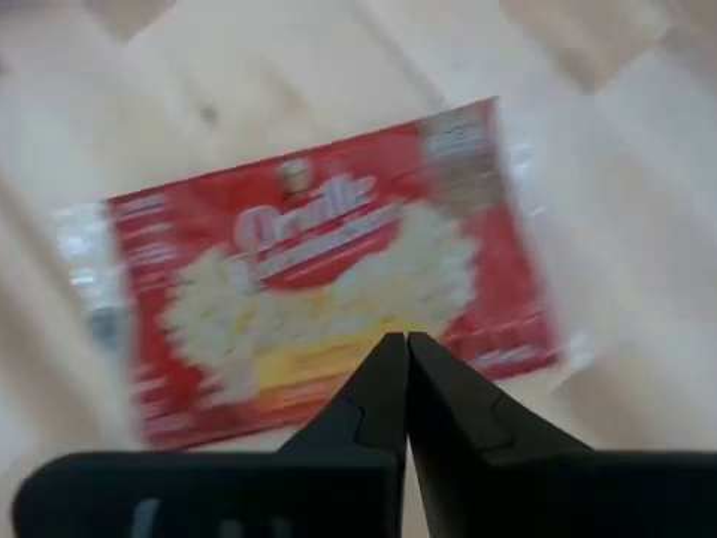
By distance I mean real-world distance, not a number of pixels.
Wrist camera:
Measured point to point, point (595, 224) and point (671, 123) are 5.0cm apart.
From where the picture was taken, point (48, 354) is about 20.8cm away.
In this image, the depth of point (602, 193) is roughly 18.9cm.
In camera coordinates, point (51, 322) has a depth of 20.8cm.
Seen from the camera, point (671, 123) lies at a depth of 18.8cm.
